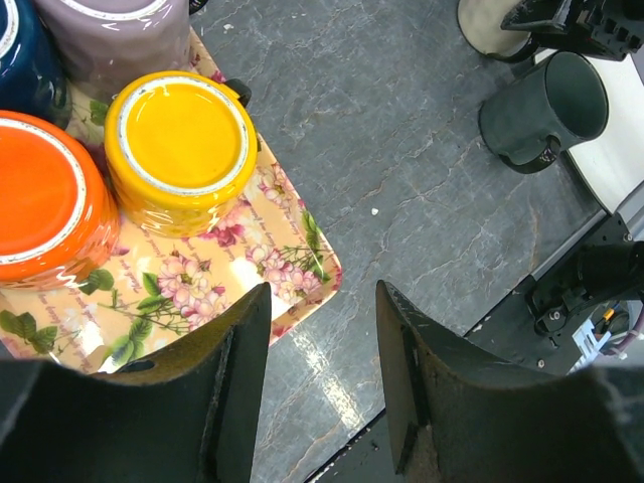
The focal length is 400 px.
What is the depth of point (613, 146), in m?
0.503
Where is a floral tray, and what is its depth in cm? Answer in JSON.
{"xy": [159, 287], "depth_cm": 27.9}
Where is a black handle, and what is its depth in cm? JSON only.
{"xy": [550, 153], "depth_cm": 35.7}
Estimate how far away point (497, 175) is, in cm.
43.2
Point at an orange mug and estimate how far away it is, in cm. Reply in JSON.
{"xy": [58, 213], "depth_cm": 18.7}
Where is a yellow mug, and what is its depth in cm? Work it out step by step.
Location: (179, 130)
Endpoints: (108, 165), (257, 141)
Apparent span = √((257 - 108)² + (165 - 141)²) = 151 px
True span ≈ 8.1 cm
Depth = focal length · true span / apparent span = 400 · 8.1 / 151 = 21.5 cm
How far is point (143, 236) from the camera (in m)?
0.279
